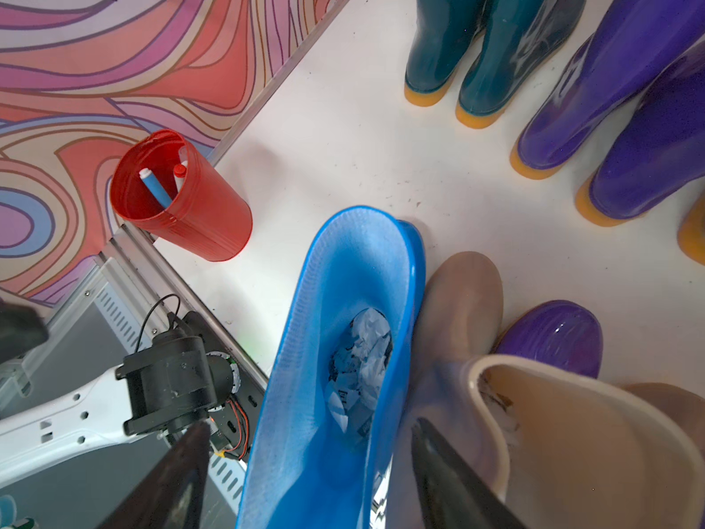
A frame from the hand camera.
Is the red cup right of the gripper or left of it?
A: right B: left
Answer:
B
In the direction the gripper is pointing, how far off is the red cup?
A: 14 cm B: 25 cm
Answer:
B
